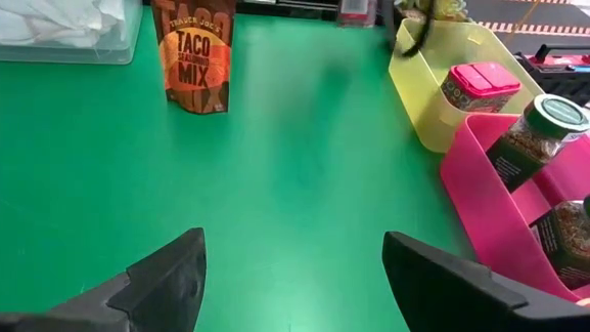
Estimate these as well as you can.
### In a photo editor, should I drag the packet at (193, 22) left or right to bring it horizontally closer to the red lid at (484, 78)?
right

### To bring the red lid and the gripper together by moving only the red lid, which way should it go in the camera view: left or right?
left

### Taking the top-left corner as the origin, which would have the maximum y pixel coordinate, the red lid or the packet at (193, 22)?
the red lid

